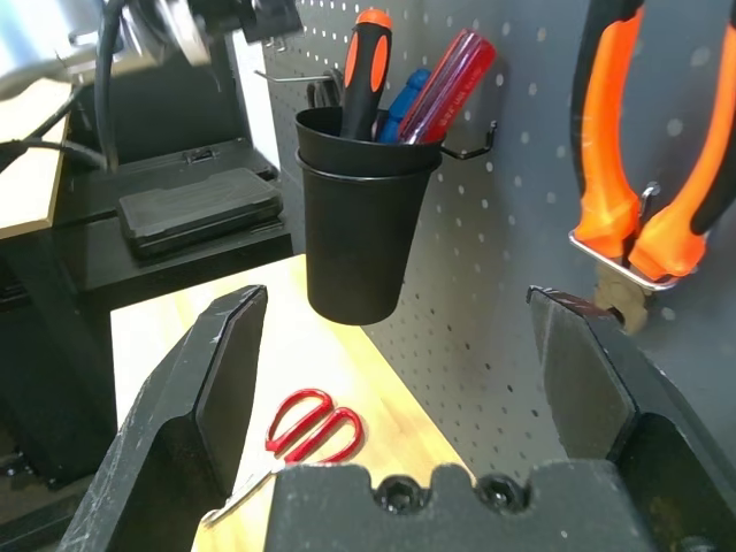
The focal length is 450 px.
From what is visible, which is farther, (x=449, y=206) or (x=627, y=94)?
(x=449, y=206)

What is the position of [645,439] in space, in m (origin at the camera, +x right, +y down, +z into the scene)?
(0.049, 0.029, 0.078)

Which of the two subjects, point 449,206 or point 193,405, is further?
point 449,206

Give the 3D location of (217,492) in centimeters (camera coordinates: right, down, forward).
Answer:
(-2.9, 4.3, 8.9)

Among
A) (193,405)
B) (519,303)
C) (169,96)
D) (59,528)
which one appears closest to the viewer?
(193,405)

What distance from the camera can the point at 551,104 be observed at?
0.220m

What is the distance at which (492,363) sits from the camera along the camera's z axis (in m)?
0.330

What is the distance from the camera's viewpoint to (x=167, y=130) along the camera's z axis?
4.683 feet

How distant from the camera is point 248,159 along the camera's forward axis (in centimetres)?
135.2

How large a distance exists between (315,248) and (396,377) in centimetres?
28.6

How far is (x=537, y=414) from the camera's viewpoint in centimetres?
29.8

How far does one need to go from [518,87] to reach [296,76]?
0.366 m

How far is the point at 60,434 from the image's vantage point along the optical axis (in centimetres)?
95.1

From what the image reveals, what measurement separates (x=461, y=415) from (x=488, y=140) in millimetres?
244

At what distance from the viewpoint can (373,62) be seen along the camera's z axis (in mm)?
249

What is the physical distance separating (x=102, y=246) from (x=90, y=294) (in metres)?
0.173

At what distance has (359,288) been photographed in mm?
272

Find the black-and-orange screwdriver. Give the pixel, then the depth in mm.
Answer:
(361,68), 251 mm
